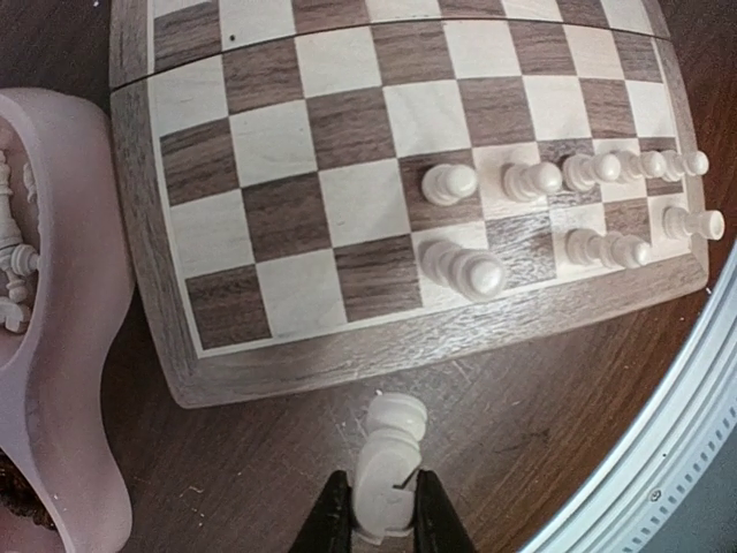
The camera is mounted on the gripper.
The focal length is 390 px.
Camera distance of the spot at column 97, row 451?
=> 16.3 cm
Can you tell me whether the spot at column 53, row 243 or the spot at column 645, row 158 is closer to the camera?
=> the spot at column 53, row 243
Work out how much farther the spot at column 707, row 409 lies from the camera than the spot at column 562, row 134 does.
=> 6.3 cm
